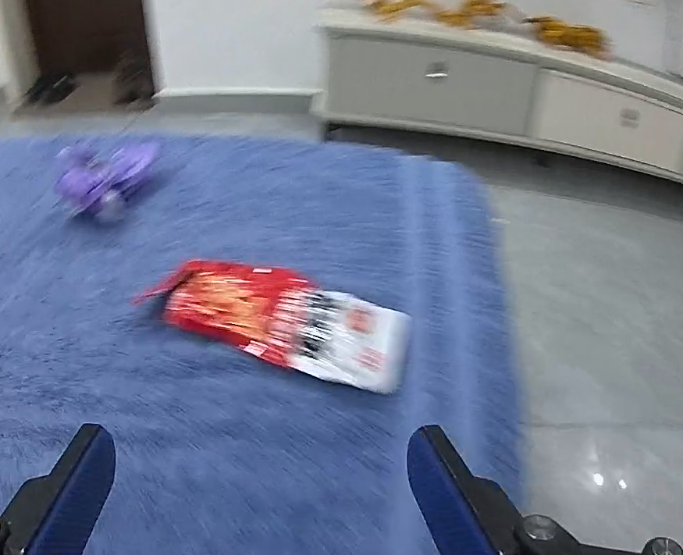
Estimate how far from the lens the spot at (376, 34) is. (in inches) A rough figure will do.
44 in.
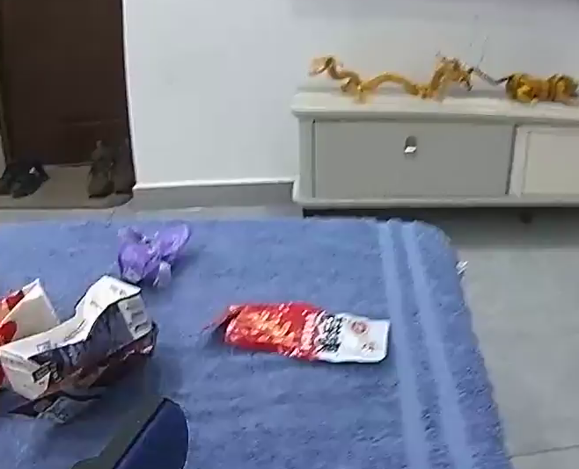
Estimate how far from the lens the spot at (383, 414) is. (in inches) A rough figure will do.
13 in.
